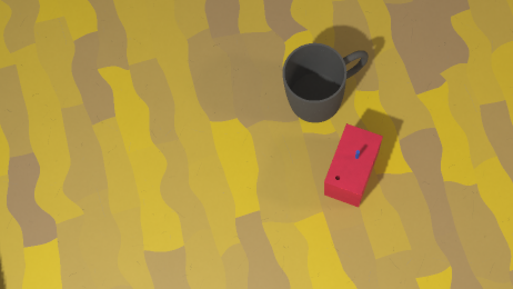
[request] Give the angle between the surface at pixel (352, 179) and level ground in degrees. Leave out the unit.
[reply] 0
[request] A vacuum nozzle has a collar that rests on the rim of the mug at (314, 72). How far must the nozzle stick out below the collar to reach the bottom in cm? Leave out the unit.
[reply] 8.6
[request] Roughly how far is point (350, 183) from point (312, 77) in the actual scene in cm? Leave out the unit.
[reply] 19.4
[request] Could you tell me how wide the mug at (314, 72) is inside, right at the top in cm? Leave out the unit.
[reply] 7.8
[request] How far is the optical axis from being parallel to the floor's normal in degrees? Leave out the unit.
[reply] 18
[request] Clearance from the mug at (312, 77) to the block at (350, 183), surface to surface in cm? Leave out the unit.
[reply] 3.4
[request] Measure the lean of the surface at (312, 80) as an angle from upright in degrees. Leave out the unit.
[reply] 89
